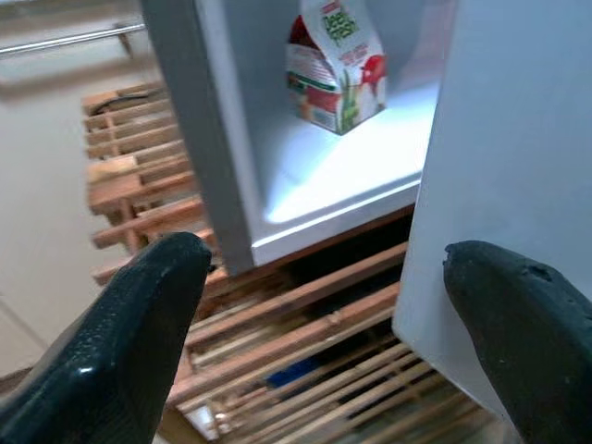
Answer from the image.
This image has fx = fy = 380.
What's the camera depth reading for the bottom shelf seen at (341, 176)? 11.7 inches
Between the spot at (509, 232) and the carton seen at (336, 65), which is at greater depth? the carton seen at (336, 65)
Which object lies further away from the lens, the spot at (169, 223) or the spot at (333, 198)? the spot at (169, 223)
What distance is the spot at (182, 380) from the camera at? 8.6 inches
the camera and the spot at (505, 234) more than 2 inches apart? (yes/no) yes
